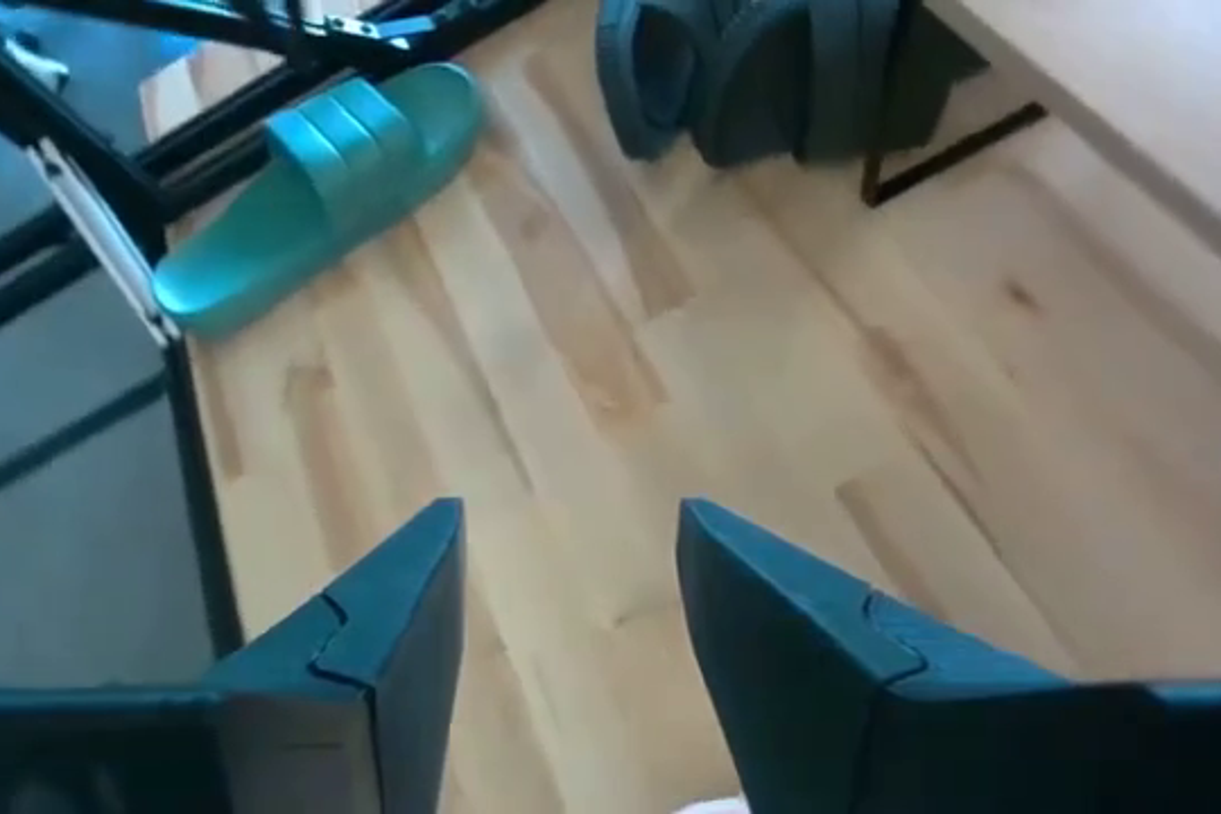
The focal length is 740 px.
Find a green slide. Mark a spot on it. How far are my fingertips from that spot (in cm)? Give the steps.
Where the fingertips would meet: pixel (591, 534), depth ≈ 10.9 cm
Green slide: pixel (374, 143), depth ≈ 46.2 cm
Forward = object depth - fingertip depth = 46.2 - 10.9 = 35.3 cm
Right of the fingertips ≈ -10.3 cm
Down from the fingertips ≈ -18.6 cm
Total distance = sqrt(forward^2 + right^2 + down^2) = sqrt(35.3^2 + (-10.3)^2 + (-18.6)^2) = 41.2 cm
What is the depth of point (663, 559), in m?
0.365
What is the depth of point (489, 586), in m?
0.387
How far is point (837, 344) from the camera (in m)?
0.378
